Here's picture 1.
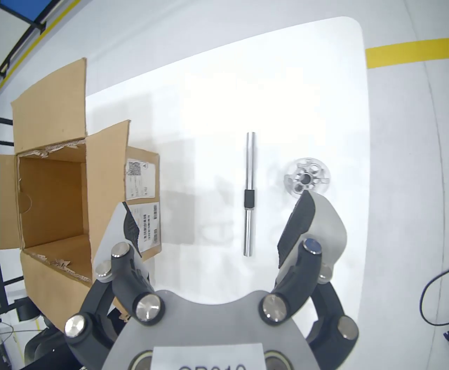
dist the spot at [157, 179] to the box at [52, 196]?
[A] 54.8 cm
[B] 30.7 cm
B
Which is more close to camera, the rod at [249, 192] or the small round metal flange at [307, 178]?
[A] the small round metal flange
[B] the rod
A
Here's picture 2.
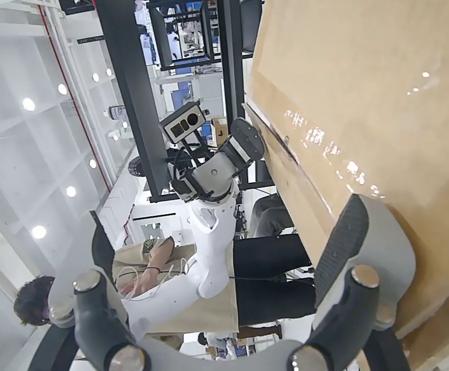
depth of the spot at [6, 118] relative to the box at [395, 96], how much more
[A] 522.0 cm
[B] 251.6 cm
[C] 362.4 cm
C
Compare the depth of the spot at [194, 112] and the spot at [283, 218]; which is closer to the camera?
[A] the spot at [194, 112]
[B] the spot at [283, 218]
A
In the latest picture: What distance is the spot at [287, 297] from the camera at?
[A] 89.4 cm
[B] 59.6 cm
A
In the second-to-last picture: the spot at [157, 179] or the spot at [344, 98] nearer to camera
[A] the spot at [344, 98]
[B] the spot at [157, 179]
A
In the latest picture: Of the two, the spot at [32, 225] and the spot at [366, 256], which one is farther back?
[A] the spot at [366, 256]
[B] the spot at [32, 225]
B
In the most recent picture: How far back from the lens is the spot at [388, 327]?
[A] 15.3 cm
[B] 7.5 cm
B
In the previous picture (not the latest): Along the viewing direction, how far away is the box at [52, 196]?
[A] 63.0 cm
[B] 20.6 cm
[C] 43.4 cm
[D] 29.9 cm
C
